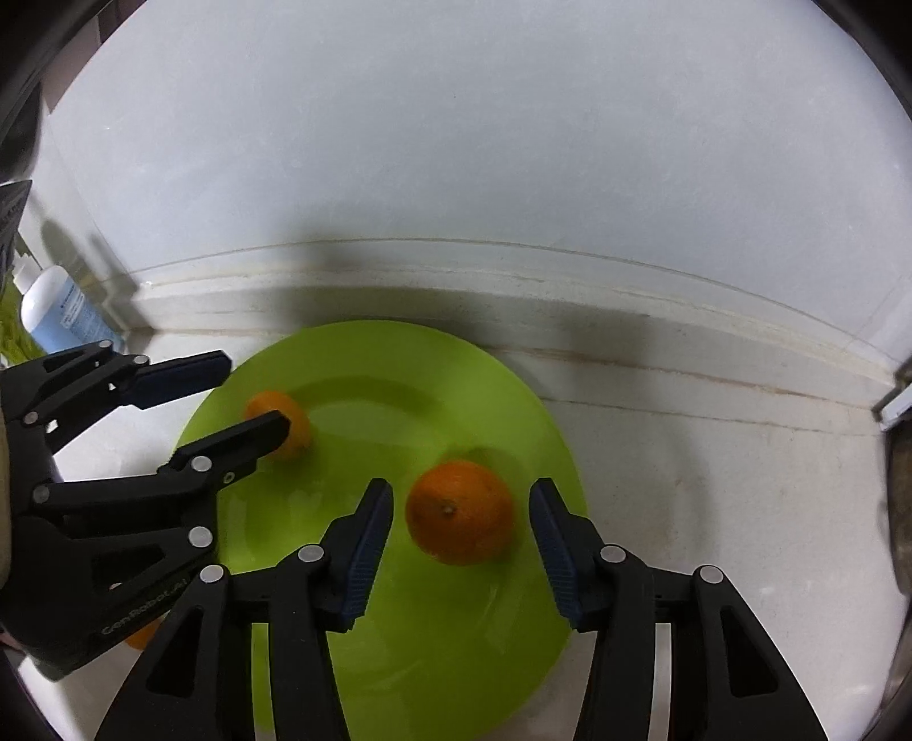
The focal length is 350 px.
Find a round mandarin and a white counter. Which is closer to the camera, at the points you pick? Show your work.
Round mandarin: pixel (459, 512), depth ≈ 10.0 cm
White counter: pixel (713, 485), depth ≈ 15.3 cm
Compare the depths: 10.0 < 15.3
Closer to the camera: round mandarin
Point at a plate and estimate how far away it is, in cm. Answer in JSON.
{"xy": [399, 354], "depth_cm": 17.9}
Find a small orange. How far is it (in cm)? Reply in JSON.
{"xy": [298, 433], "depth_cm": 15.6}
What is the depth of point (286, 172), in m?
0.13
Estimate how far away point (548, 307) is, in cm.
16.7
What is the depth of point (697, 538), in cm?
14.0
